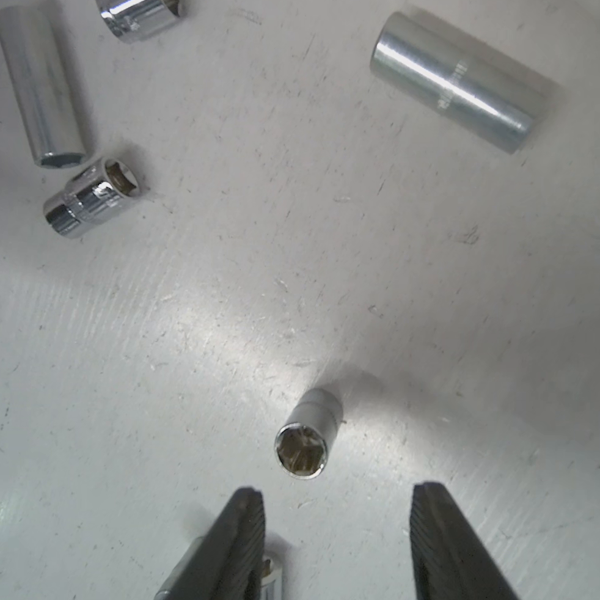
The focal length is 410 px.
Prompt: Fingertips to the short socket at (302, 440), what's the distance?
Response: 1.1 inches

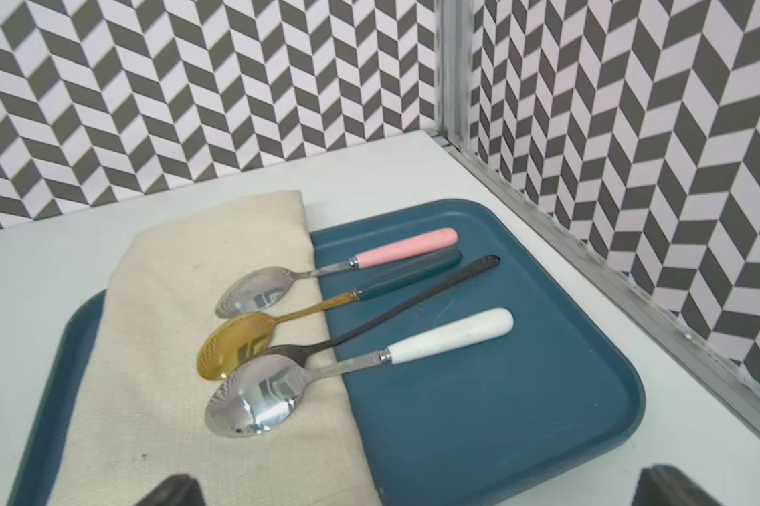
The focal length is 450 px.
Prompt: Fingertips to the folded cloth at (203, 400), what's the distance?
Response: 7.2 inches

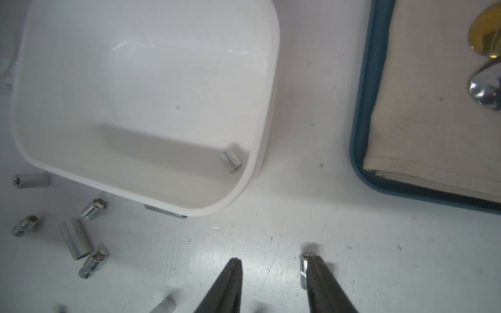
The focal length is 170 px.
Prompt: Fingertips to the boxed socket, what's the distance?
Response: 4.0 inches

